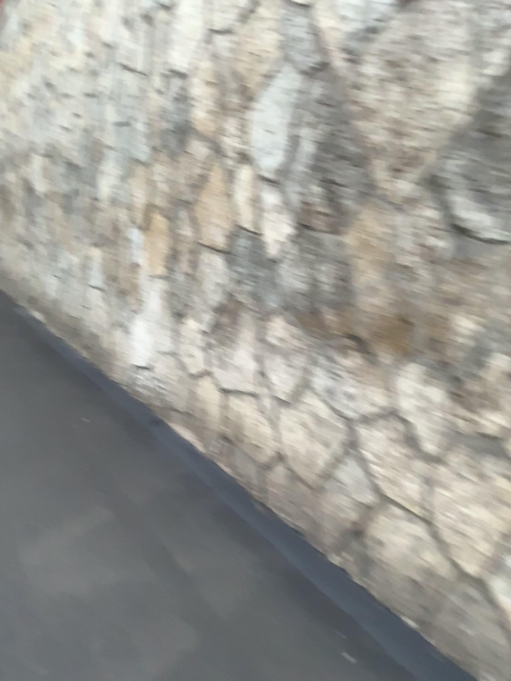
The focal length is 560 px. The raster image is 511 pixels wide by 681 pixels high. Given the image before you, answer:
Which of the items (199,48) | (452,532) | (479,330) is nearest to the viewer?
(479,330)

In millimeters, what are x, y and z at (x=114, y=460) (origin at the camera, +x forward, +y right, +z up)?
(3324, -828, -753)

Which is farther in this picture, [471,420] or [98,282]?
[98,282]

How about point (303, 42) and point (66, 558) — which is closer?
point (303, 42)

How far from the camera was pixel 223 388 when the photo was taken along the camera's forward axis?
124 inches

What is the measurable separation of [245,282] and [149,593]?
1.48m

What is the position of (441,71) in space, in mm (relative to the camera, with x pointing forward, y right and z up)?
(1702, 568, 792)

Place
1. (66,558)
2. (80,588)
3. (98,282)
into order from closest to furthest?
(80,588), (66,558), (98,282)

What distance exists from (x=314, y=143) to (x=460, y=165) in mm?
739

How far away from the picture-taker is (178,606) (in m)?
2.13

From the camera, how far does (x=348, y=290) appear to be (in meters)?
2.17

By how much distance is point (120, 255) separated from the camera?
14.6 feet

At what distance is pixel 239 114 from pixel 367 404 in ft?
5.04

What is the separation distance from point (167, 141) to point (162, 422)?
1.87 m

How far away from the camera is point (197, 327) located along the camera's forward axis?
132 inches

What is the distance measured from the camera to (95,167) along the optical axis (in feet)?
15.7

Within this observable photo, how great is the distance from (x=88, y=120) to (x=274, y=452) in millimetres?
3530

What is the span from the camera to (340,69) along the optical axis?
2.08 meters

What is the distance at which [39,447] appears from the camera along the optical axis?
3479 millimetres

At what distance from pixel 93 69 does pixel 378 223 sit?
356 centimetres

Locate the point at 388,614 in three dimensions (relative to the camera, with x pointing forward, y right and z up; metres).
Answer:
(2.10, 0.50, -1.06)

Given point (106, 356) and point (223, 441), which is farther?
point (106, 356)

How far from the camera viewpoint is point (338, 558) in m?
2.38
